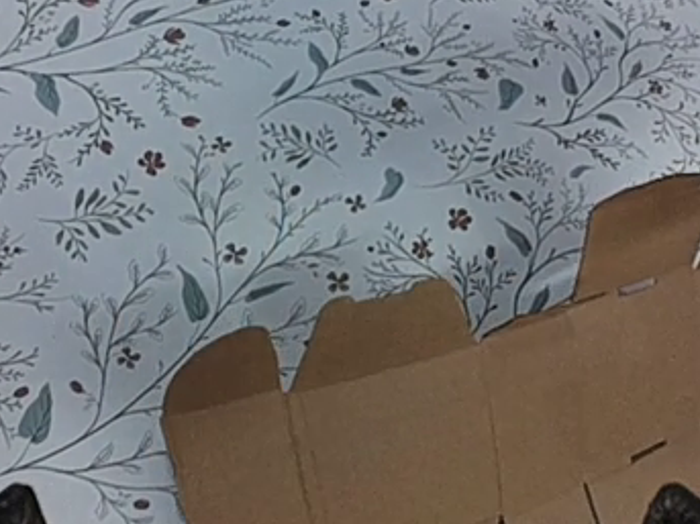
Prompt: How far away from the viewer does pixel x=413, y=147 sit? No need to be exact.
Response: Approx. 46 cm

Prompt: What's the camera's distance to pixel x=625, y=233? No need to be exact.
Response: Approx. 35 cm

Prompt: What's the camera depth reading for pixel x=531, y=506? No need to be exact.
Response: Approx. 37 cm

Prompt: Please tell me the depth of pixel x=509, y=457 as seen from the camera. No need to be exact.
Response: Approx. 37 cm

